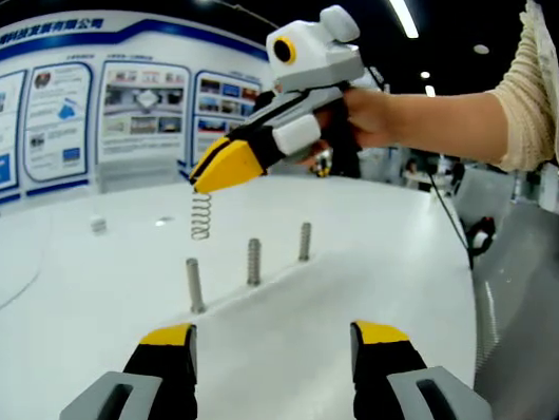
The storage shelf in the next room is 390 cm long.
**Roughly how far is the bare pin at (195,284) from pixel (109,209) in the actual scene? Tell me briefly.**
The real-world distance between the bare pin at (195,284) and pixel (109,209) is approximately 0.56 m.

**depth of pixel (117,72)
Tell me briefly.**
Relative to the camera, pixel (117,72) sits at a depth of 1.36 m.

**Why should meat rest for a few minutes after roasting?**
Resting lets the juices settle back through the meat, so less runs out when it's carved.

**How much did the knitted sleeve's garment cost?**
I can't tell what the garment cost from a photo.

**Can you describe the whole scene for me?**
Your two yellow-and-black fingers reach in from the bottom of the view over a large white table with three upright metal posts. A person in a cream knitted sleeve reaches in from the right, holding a white, black and yellow handheld gripper with a spring at its tip. Behind the table is a curved white wall with blue-bordered display panels, under a dark ceiling with bright lights.

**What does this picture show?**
A person's hand holds a yellow-tipped gripper with a coil spring over a white table where three short metal posts stand in a row.

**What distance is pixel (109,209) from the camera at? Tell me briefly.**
Seen from the camera, pixel (109,209) lies at a depth of 0.53 m.

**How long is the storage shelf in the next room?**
The storage shelf in the next room is 390 cm long.

